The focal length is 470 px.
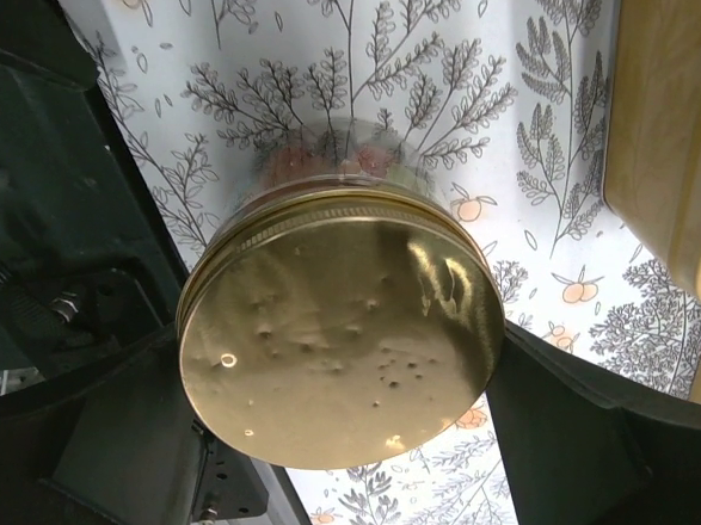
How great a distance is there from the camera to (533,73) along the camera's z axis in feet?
0.488

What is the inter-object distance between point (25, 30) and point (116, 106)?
3.8cm

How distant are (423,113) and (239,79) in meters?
0.061

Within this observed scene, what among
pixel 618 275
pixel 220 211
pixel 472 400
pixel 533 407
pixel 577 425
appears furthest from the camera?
pixel 618 275

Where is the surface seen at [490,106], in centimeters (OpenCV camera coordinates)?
(4.6, -5.2, 15.5)

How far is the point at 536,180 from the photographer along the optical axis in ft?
0.560

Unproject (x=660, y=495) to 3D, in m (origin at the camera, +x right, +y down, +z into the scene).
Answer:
(0.042, 0.032, 0.063)

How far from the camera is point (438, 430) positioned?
0.457ft

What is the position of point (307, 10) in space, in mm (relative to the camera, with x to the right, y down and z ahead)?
(-13, -74, 137)

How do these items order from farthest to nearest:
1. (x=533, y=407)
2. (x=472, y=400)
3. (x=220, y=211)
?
(x=220, y=211) → (x=472, y=400) → (x=533, y=407)

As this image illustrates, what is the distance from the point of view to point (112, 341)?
0.211 m

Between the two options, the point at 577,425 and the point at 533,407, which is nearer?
the point at 577,425

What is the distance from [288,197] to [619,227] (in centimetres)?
14.1

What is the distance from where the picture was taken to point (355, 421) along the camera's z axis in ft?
0.430

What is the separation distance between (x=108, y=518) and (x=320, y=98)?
126 millimetres

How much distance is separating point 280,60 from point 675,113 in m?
0.112

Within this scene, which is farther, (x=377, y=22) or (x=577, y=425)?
(x=377, y=22)

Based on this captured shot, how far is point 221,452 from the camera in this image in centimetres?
25.5

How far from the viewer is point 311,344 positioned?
0.113 meters

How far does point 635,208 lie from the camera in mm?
150

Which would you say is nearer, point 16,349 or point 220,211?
point 220,211

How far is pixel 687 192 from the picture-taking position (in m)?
0.121

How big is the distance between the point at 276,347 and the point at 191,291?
0.024 m
